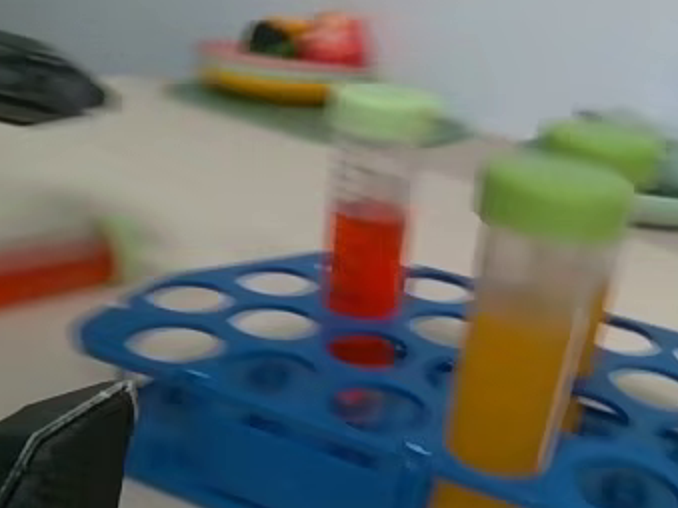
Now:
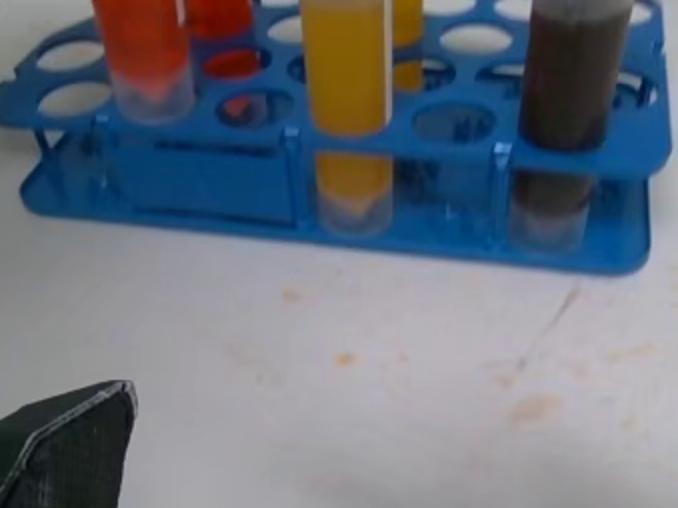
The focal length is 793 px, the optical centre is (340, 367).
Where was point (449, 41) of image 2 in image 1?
[620, 382]
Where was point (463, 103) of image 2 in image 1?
[637, 465]
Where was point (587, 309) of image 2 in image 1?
out of view
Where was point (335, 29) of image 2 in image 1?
[505, 345]
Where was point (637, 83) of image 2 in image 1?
out of view
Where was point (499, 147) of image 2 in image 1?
out of view
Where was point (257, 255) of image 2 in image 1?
out of view
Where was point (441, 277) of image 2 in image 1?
out of view
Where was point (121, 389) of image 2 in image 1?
on the gripper
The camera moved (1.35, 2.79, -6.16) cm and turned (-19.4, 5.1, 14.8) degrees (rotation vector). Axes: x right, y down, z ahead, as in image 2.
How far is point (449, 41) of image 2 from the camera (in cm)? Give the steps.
Same point in image 1: (620, 382)
Lens distortion: small
Corrected for the turn = (620, 382) rotated by (19.4, -5.1, -14.8) degrees = (518, 43)
Shift in x = 518 - 449 = 69 px
Pixels from centre = 518 - 340 = 178 px
Depth = (focal length × move right - pixels from centre × move ahead) / shift = (793 × 1.35 - 178 × (-6.16)) / 69 = (1070.55 - (-1096.48)) / 69 = 2167.03 / 69 = 31.4 cm
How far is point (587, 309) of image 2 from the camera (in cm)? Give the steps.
Same point in image 1: out of view, so can't triangulate
Depth ≈ 27.0 cm
